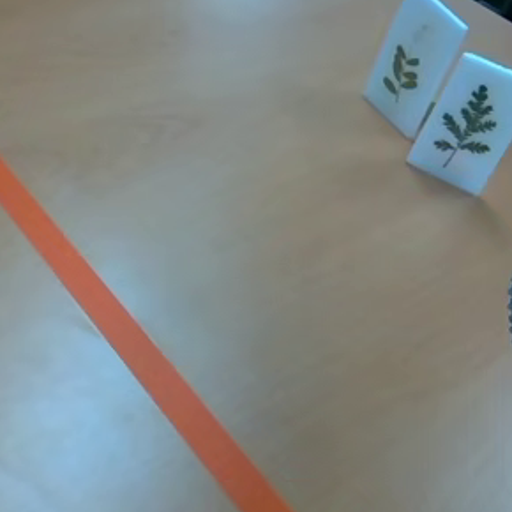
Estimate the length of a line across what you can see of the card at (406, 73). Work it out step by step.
Actual size ≈ 9.1 cm
Endpoints: (385, 115), (441, 5)
Apparent size = √((441 − 385)² + (115 − 5)²) = 123 px
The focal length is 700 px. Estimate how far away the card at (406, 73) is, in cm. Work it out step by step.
Distance from the camera = focal length × actual size / apparent size = 700 × 9.1 / 123 = 51.8 cm
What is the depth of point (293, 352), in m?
0.369
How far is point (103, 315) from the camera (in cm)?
36.4
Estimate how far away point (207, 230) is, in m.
0.422
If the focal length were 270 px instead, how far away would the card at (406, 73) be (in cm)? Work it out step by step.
Distance from the camera = focal length × actual size / apparent size = 270 × 9.1 / 123 = 20.0 cm
